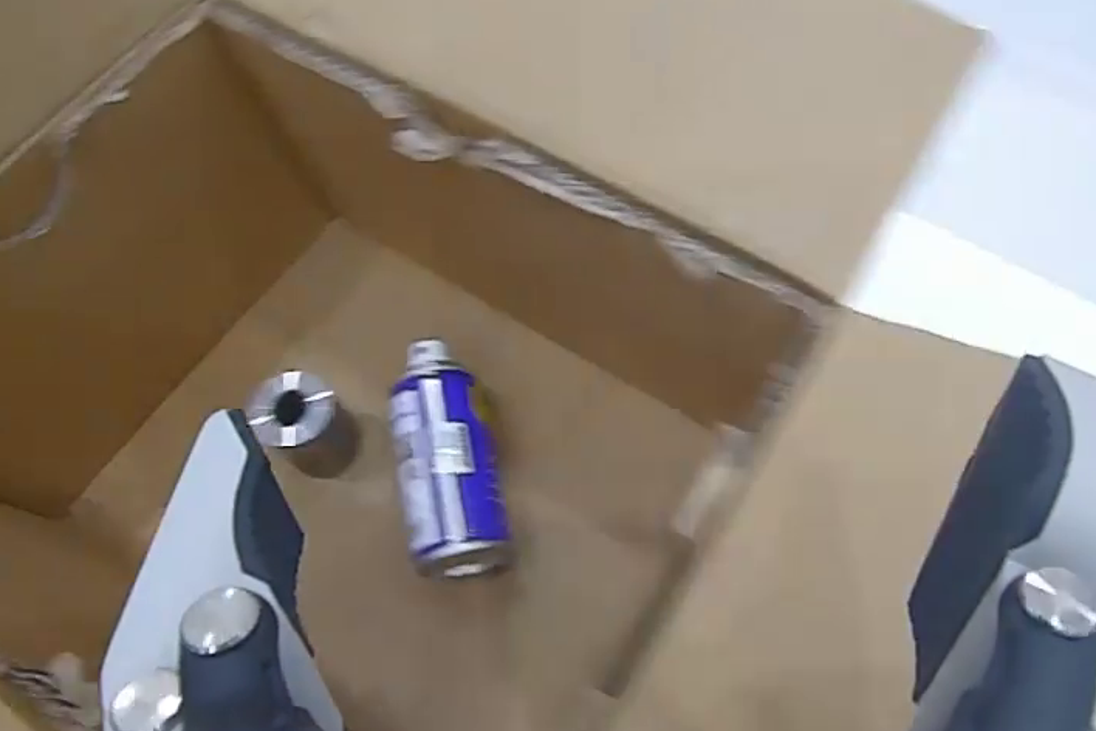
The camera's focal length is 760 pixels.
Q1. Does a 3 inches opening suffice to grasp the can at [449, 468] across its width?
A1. yep

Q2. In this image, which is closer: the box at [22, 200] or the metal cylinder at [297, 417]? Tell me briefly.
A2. Closer: the box

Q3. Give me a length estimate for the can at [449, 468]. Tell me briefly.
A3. Looks like 4 inches.

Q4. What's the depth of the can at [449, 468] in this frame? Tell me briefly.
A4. Looks like 14 inches.

